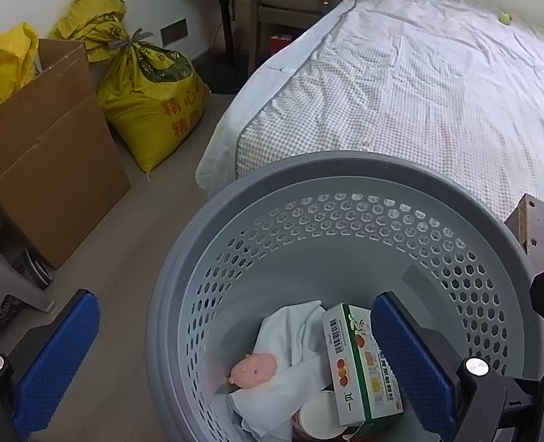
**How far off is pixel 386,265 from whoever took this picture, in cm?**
32.6 centimetres

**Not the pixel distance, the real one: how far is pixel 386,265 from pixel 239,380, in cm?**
19.0 centimetres

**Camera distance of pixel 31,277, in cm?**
80.4 centimetres

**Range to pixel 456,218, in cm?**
24.7 centimetres

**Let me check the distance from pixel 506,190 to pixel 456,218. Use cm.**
24.1 centimetres

